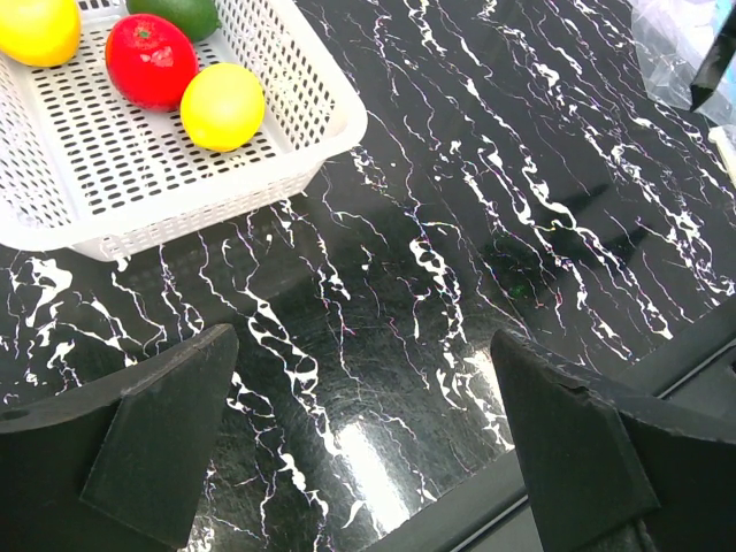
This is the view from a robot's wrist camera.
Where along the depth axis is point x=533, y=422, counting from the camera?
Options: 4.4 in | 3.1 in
4.4 in
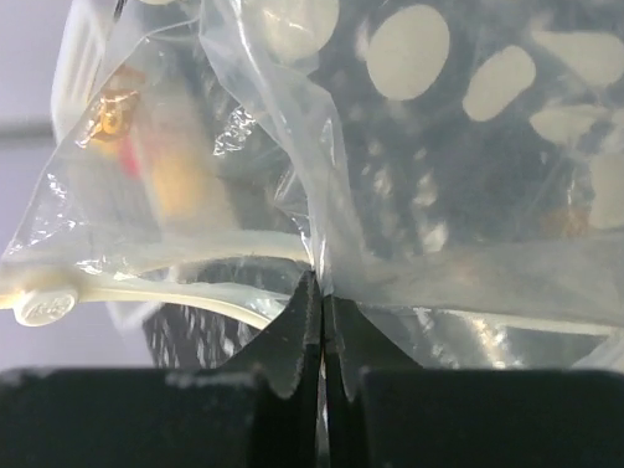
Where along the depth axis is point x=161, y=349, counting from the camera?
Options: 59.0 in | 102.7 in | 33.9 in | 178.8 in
33.9 in
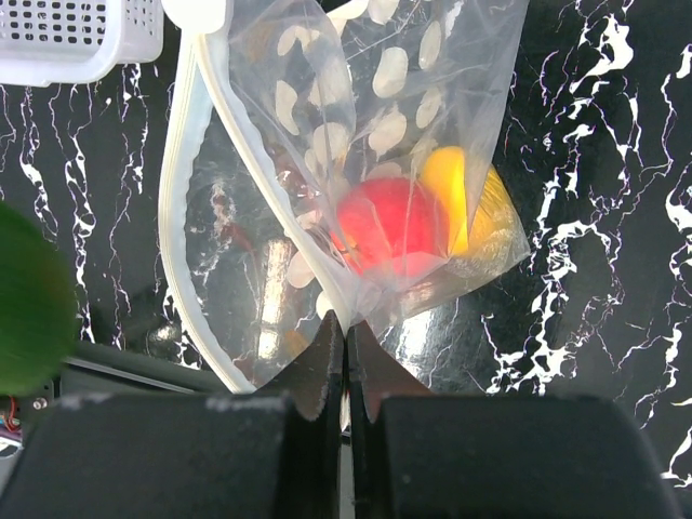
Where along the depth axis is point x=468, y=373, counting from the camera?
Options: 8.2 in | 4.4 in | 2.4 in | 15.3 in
15.3 in
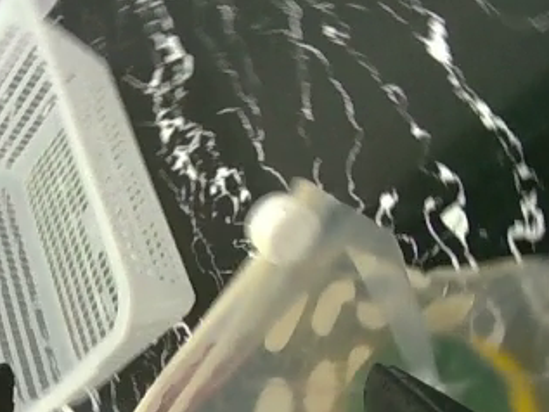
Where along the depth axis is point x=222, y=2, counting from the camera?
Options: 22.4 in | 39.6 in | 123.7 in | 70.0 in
22.4 in
